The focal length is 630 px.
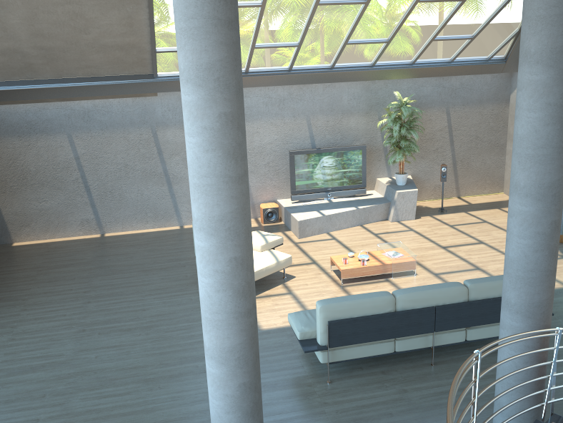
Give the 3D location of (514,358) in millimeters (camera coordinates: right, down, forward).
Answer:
(1500, 945, 4013)

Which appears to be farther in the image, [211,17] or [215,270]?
[215,270]

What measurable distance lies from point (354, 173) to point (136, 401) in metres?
7.29

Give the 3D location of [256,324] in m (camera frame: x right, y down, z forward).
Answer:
(-0.17, 0.78, 4.35)

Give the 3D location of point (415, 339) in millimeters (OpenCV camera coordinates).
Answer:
(1521, 1452, 7105)

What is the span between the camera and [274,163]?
504 inches

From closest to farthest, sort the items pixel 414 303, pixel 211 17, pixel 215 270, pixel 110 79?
pixel 211 17
pixel 215 270
pixel 414 303
pixel 110 79

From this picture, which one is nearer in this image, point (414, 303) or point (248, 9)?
point (414, 303)

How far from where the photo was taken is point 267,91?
1239 centimetres

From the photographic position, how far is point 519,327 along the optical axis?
4768 millimetres

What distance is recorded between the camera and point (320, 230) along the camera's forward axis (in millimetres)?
11847

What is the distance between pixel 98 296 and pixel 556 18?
24.6ft

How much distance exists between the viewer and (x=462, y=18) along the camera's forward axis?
10126 mm

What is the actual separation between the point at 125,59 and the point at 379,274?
518cm

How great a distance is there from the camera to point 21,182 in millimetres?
11899

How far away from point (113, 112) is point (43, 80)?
1700 millimetres

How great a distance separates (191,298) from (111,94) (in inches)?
157

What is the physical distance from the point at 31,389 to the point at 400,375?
4.13 metres

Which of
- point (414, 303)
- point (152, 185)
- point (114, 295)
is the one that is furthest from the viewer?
point (152, 185)

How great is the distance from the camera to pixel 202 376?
7.21 metres

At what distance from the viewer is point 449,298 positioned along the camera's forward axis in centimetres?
702

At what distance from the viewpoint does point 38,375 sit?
7.40 meters

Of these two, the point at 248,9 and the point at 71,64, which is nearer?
the point at 248,9
